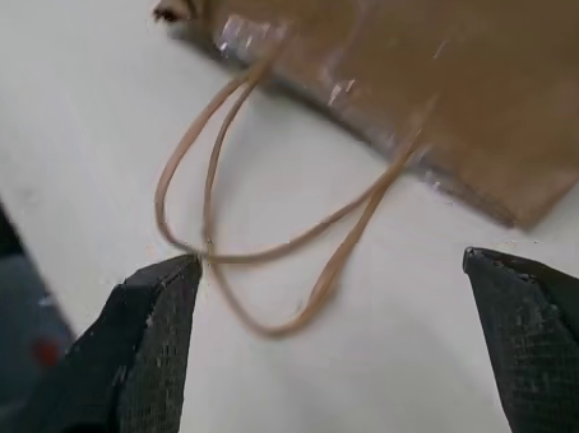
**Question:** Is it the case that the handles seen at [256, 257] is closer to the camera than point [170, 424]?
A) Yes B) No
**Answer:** B

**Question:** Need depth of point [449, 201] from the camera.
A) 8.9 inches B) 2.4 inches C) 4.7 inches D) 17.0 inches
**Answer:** A

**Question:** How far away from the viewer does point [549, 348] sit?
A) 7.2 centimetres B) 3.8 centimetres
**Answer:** A

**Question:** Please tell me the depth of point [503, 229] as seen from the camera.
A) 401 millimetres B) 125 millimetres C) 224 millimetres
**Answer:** C

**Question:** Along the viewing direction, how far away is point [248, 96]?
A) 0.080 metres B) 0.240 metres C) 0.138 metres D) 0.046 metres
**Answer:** B

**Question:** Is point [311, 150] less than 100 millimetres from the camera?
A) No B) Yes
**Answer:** A

